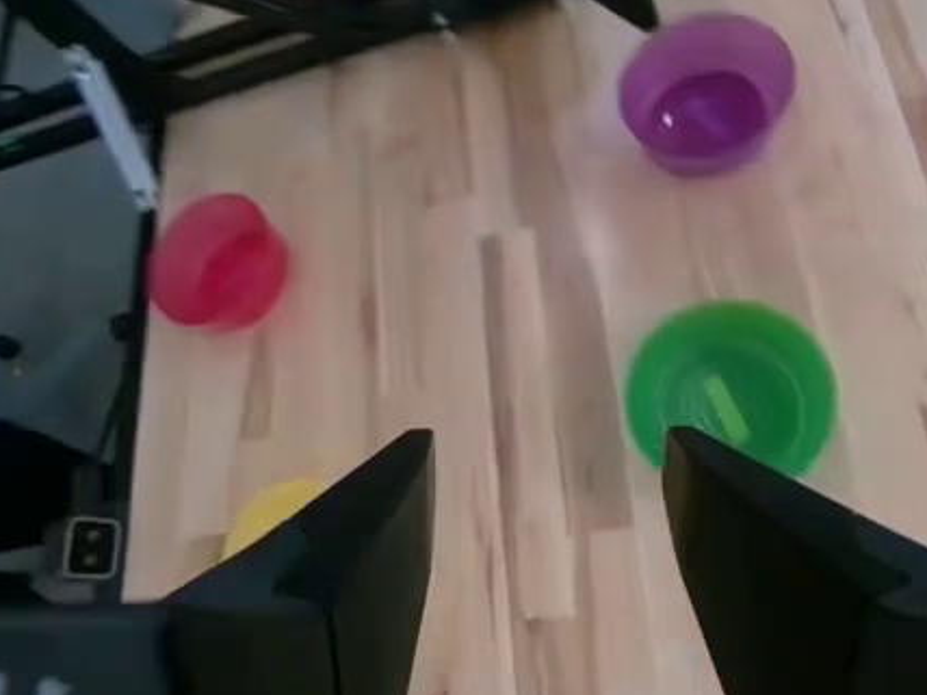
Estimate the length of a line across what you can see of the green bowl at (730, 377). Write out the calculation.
True size ≈ 12.5 cm
Edges: (629, 379), (834, 392)
Apparent size = sqrt((834 - 629)^2 + (392 - 379)^2) = 205 px
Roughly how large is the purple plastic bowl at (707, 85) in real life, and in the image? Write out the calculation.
True size ≈ 12.2 cm
Edges: (620, 95), (791, 95)
Apparent size = 791 - 620 = 171 px
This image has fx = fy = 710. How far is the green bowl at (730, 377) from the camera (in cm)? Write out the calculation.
Distance = focal length * true size / apparent size = 710 * 12.5 / 205 = 43.3 cm
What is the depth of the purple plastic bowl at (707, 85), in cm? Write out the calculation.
Distance = focal length * true size / apparent size = 710 * 12.2 / 171 = 50.7 cm
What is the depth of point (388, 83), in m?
0.649
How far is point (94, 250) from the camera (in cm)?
201.9
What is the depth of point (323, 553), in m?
0.067
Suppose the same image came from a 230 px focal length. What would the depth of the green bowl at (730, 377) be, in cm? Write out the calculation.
Distance = focal length * true size / apparent size = 230 * 12.5 / 205 = 14.0 cm
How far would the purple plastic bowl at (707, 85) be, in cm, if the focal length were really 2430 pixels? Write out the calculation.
Distance = focal length * true size / apparent size = 2430 * 12.2 / 171 = 173.4 cm
